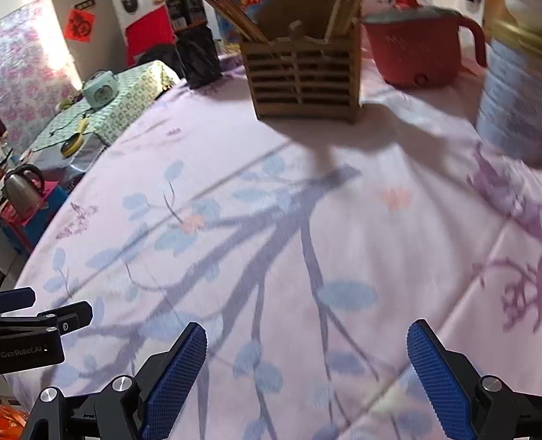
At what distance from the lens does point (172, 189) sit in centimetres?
32.7

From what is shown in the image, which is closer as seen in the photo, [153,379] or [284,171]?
[153,379]

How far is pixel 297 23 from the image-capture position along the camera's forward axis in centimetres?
29.0

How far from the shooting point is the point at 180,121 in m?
0.451

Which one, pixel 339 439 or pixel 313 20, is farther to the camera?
pixel 313 20

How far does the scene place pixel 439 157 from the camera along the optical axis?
0.935ft

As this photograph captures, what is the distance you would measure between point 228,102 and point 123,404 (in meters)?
0.471

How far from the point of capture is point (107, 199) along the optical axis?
1.136ft

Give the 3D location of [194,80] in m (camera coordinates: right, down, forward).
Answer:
(-0.167, -0.295, 0.545)

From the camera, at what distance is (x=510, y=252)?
0.190m

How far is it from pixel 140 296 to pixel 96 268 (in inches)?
3.23

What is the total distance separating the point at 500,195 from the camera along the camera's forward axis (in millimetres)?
233

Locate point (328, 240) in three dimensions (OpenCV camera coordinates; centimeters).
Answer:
(4.9, 1.7, 23.8)

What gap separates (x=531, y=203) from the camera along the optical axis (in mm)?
216

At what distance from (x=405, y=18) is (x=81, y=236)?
1.717 ft

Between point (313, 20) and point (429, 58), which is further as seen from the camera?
point (429, 58)

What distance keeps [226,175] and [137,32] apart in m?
2.922

